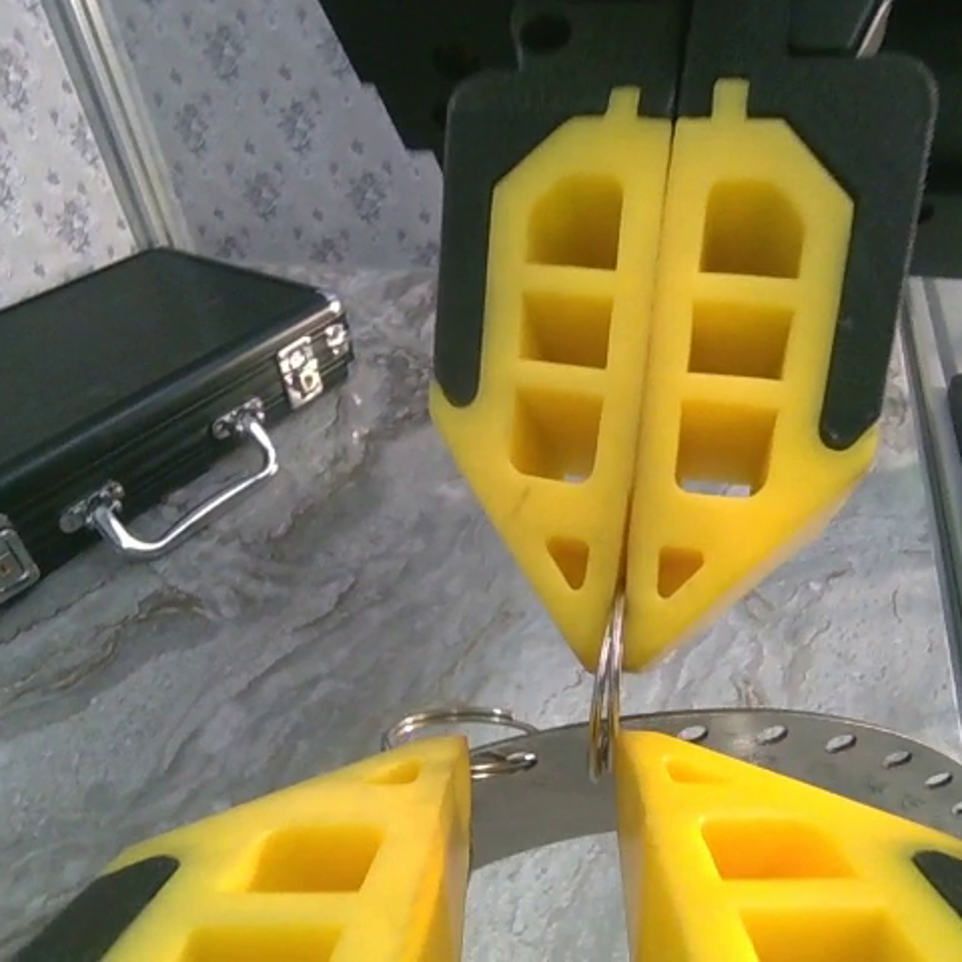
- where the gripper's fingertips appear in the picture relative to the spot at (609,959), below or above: above
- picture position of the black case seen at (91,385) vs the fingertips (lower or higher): higher
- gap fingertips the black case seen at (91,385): 16.7in
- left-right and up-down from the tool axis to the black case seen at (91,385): 9.6in left, then 2.6in down
